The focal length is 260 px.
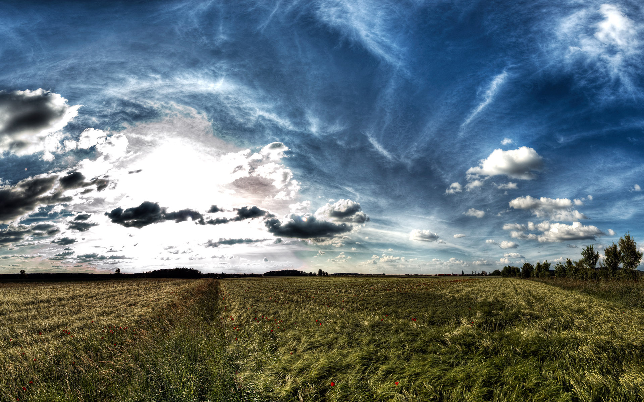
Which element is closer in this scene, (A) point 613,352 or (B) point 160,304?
(A) point 613,352

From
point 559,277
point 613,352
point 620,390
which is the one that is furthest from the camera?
point 559,277

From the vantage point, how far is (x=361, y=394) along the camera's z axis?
16.1 feet

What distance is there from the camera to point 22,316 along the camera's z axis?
1552cm

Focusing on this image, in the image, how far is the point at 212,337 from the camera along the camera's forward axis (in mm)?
8992

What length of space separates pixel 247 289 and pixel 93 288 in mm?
25354

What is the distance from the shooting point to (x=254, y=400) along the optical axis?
16.8 ft

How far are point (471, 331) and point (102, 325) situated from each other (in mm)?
15296

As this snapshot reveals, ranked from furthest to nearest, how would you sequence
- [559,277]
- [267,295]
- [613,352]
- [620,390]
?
1. [559,277]
2. [267,295]
3. [613,352]
4. [620,390]

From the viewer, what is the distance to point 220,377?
5891 millimetres

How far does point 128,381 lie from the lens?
614 centimetres

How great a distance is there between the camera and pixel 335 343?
302 inches

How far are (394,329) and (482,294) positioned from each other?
19.2m

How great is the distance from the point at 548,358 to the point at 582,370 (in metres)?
0.65

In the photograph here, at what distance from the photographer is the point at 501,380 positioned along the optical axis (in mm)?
5250

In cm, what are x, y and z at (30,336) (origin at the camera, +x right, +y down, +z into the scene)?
(-1201, 559, 1079)

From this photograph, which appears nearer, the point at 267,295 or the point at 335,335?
the point at 335,335

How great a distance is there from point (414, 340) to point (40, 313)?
22.3 metres

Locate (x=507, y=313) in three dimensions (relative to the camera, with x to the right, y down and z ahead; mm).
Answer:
(9281, 5632, 13078)

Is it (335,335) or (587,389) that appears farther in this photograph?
(335,335)

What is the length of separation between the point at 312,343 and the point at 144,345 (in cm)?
511

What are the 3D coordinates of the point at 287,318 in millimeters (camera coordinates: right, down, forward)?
(-1651, 5718, 12711)

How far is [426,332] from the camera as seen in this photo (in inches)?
330
